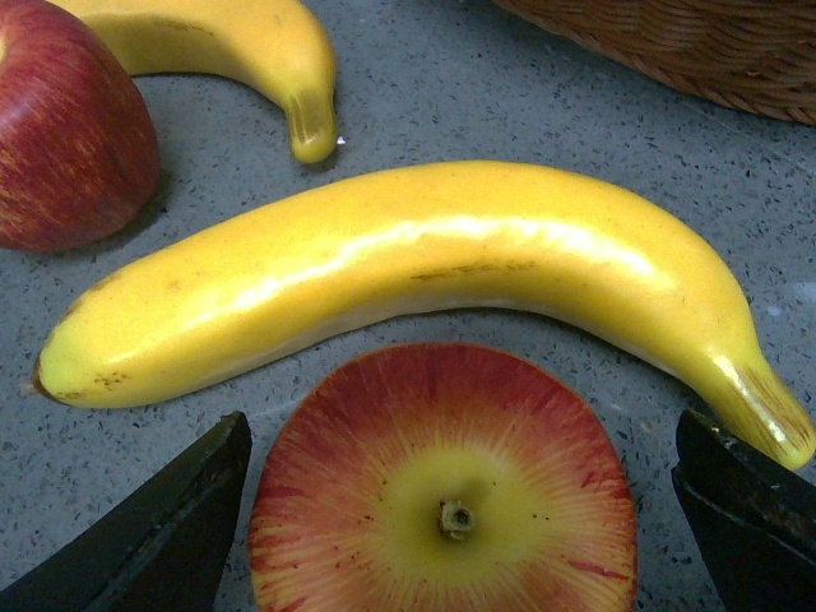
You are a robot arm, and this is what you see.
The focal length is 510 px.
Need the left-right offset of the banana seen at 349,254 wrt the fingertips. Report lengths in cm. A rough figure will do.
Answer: 2 centimetres to the left, more or less.
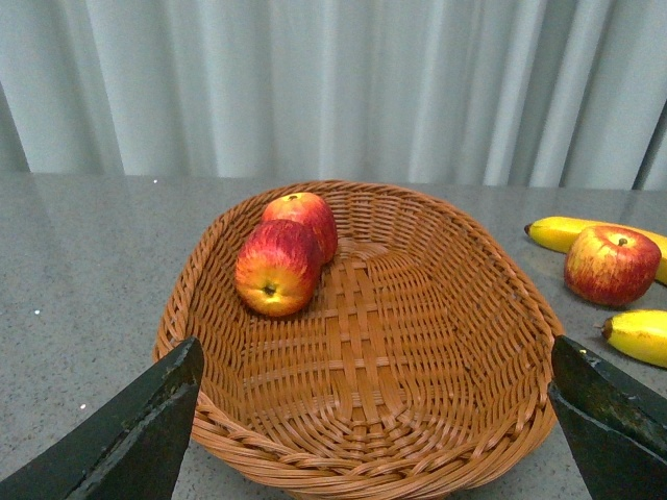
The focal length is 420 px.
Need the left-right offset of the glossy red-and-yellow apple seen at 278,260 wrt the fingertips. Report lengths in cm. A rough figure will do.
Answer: 5 centimetres to the left, more or less.
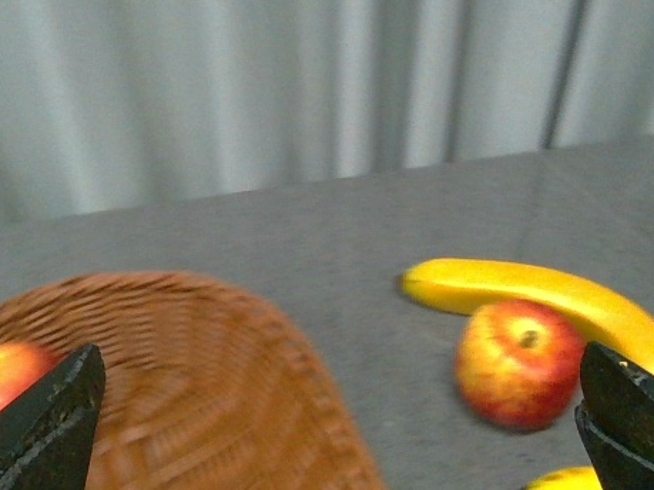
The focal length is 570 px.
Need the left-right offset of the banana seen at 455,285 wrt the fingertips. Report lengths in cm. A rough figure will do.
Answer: 12 centimetres to the right, more or less.
